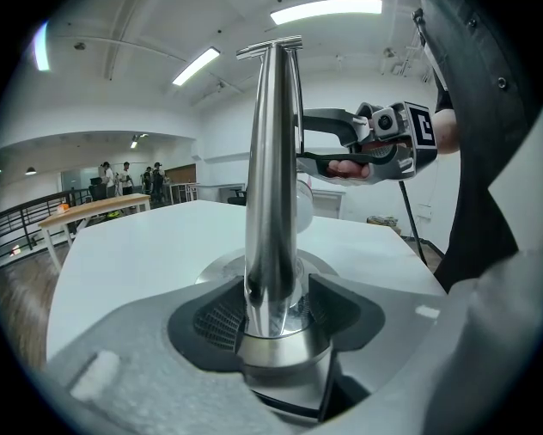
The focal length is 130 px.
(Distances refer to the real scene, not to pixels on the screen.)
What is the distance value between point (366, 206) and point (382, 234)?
2.179 meters

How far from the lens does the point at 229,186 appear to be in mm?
2773

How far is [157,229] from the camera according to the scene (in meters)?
0.317

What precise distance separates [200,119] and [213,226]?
4454mm

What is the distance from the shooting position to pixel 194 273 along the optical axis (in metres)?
0.186

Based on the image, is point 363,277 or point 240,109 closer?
point 363,277

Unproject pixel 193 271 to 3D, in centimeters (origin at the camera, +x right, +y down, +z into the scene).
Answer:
(-13.1, 9.1, 19.1)

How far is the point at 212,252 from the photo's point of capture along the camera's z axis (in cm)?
24.5

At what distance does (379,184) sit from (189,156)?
524.8 cm

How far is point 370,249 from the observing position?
24.4 cm

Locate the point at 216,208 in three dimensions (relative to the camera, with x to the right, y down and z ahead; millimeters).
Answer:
(-236, -38, 534)

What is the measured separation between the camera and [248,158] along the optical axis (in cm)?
285.4

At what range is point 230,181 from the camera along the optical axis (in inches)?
129.33

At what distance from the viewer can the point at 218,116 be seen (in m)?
2.799

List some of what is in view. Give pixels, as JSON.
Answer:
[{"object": "post", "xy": [272, 168]}]

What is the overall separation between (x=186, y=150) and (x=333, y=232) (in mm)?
5211

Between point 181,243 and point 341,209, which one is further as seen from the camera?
point 341,209

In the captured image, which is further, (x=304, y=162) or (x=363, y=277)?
(x=363, y=277)
